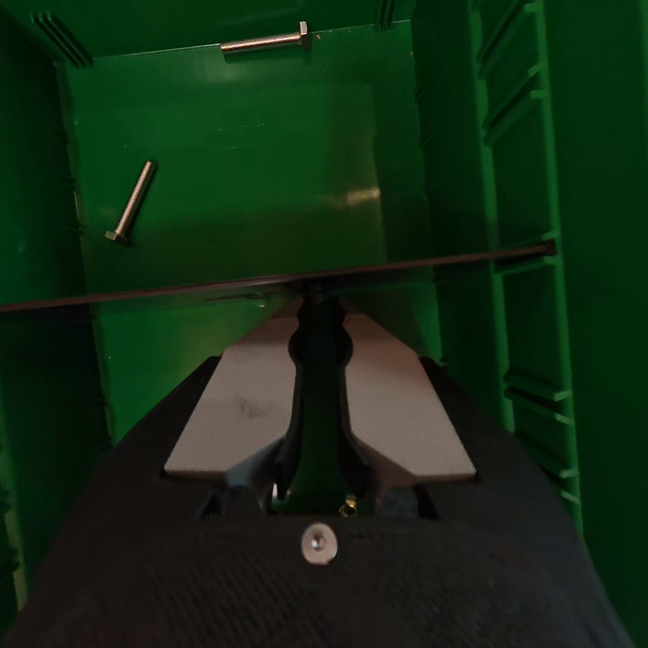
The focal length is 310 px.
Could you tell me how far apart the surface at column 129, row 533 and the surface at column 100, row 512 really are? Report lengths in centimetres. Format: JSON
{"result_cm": 0.8}
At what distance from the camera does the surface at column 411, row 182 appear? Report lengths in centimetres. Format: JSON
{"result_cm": 16.2}
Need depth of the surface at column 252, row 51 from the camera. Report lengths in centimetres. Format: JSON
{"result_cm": 15.9}
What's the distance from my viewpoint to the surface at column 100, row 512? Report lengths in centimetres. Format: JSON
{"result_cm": 5.7}
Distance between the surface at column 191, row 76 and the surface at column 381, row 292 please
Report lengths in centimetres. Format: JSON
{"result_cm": 14.8}
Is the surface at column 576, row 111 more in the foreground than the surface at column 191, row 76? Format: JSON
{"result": true}
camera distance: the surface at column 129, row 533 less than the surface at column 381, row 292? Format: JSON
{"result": true}
